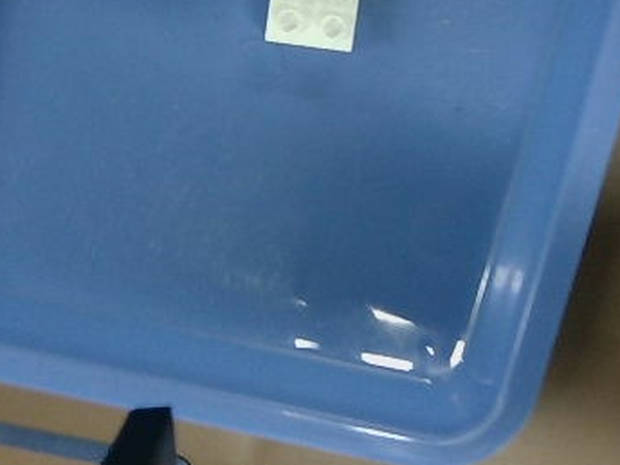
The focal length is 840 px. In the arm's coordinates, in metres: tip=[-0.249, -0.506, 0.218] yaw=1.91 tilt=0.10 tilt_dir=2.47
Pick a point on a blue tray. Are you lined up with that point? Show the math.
Blue tray: pixel (118, 199)
Where the gripper would land: (345, 221)
Error right in the image ≈ -0.099 m
Error up in the image ≈ 0.014 m
Image right, in the arm's axes = (cos(yaw), sin(yaw)) = (cos(1.91), sin(1.91)) = (-0.333, 0.943)
Image up, in the arm's axes = (-sin(yaw), cos(yaw)) = (-0.943, -0.333)
Move = error right × image right + error up × image up = -0.099 × (-0.333, 0.943) + 0.014 × (-0.943, -0.333) = (0.020, -0.098) m
New position = tip + move = (-0.249, -0.506) + (0.020, -0.098) = (-0.229, -0.604) m
Distance to move = √(0.020² + (-0.098)²) = 0.100 m
Lined up (within 0.02 m)? 0.100 ≥ 0.02, so no
